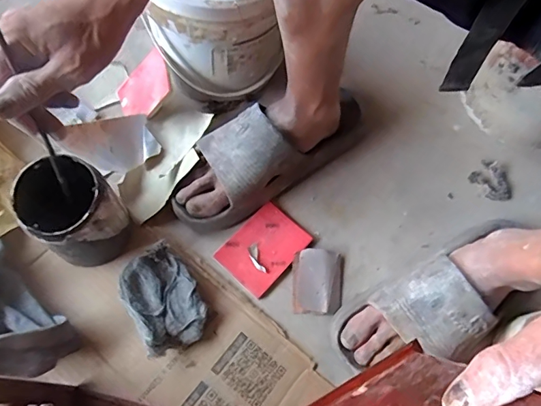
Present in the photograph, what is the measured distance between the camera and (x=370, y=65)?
683 mm

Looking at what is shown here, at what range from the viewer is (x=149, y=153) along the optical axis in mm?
539

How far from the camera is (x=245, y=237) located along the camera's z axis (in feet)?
1.788

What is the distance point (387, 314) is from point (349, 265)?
0.085m

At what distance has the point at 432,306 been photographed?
467mm

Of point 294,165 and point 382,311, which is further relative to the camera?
point 294,165

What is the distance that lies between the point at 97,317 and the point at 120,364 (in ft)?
0.188

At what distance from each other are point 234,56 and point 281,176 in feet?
0.500

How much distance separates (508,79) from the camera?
21.81 inches

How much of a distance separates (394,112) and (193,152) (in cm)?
29.5

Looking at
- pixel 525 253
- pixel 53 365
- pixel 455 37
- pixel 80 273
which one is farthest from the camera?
pixel 455 37

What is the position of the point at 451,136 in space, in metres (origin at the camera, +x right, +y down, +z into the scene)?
(0.252, -0.093, 0.634)

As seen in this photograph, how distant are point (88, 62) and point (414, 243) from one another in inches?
16.45

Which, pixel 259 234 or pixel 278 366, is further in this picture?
pixel 259 234

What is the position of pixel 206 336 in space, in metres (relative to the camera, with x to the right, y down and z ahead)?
(-0.071, 0.147, 0.499)

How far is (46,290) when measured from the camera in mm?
509

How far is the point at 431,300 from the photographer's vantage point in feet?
1.534

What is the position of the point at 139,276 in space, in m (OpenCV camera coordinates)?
(-0.144, 0.081, 0.500)

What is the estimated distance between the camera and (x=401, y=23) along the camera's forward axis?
704 mm

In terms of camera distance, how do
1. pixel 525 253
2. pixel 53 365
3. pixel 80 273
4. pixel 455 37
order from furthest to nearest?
pixel 455 37 > pixel 80 273 > pixel 53 365 > pixel 525 253

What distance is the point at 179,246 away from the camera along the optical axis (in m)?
0.545

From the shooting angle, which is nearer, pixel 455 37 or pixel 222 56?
pixel 222 56

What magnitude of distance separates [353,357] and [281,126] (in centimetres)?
26.7
